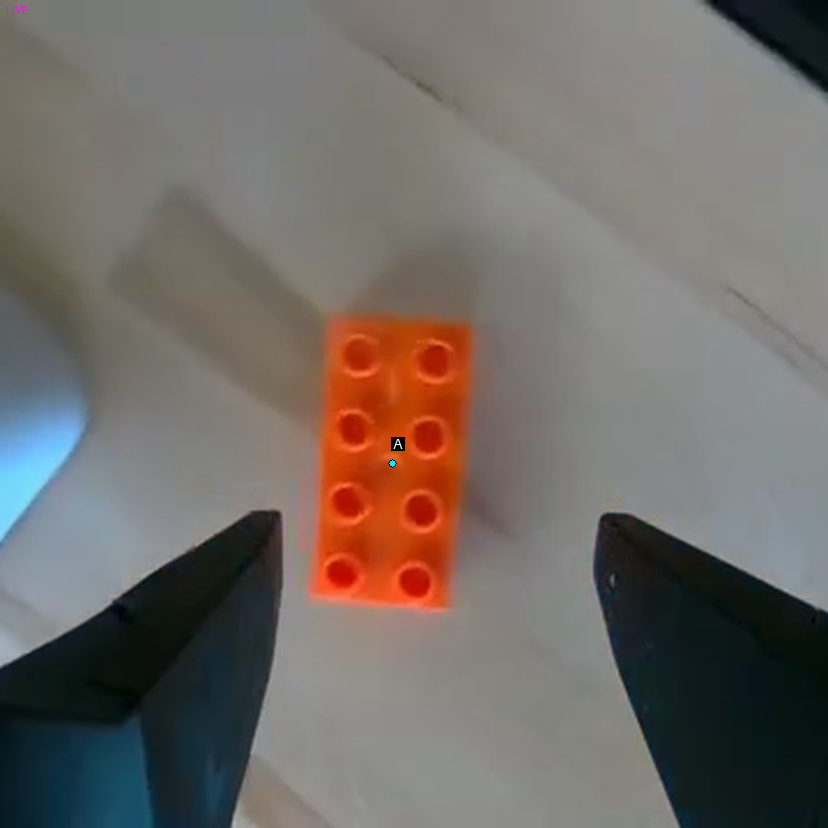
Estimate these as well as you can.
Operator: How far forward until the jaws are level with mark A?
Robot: around 53 mm
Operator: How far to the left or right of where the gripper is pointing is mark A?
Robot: left by 9 mm
